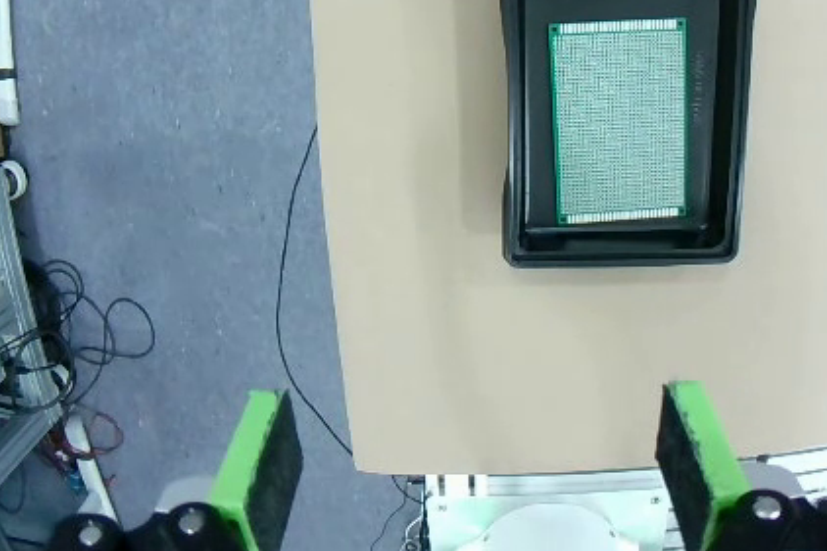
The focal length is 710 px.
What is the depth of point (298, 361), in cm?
142.5
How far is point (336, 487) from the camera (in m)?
1.529
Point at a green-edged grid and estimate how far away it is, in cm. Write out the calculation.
Location: (620, 69)
Edges: (617, 20), (626, 219)
Size in pixels = sqrt((626 - 617)**2 + (219 - 20)**2) = 199 px
Physical size ~ 11.9 cm
Depth = focal length * physical size / size in pixels = 710 * 11.9 / 199 = 42.5 cm
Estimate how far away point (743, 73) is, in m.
0.367
